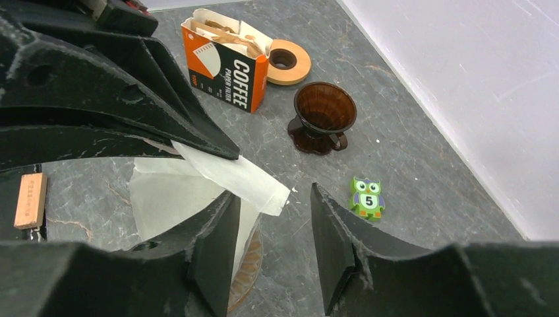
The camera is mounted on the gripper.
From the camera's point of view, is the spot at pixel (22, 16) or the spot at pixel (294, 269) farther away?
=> Measured from the camera, the farther of the spot at pixel (294, 269) and the spot at pixel (22, 16) is the spot at pixel (294, 269).
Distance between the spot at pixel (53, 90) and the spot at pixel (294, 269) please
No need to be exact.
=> Measured point to point, the spot at pixel (53, 90) and the spot at pixel (294, 269) are 382 millimetres apart.
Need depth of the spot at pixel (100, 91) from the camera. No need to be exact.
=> The spot at pixel (100, 91) appears at a camera distance of 98 millimetres.
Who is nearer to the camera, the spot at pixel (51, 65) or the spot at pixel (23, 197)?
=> Between the spot at pixel (23, 197) and the spot at pixel (51, 65), the nearer to the camera turns out to be the spot at pixel (51, 65).
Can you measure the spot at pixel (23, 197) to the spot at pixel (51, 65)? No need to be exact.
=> The distance separating the spot at pixel (23, 197) and the spot at pixel (51, 65) is roughly 424 millimetres.
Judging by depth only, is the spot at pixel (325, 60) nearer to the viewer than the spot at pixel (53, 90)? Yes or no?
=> No
